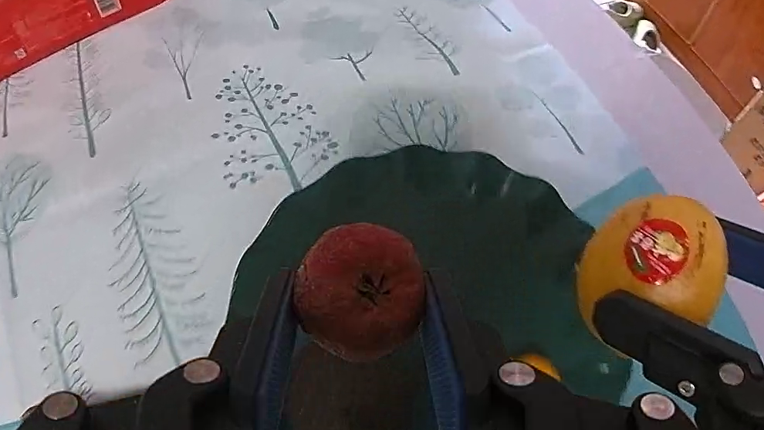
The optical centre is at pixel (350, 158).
Compute the position of the dark red apple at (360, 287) relative to the camera in centimeters. Axis convention: x right, y up, z backward. Answer: 0.2, -2.8, -10.4
In centimeters, what is the displacement from the camera's optical center to the red sticker? Use the axes x right, y up, z backward. Answer: 8.6, -2.5, -11.3
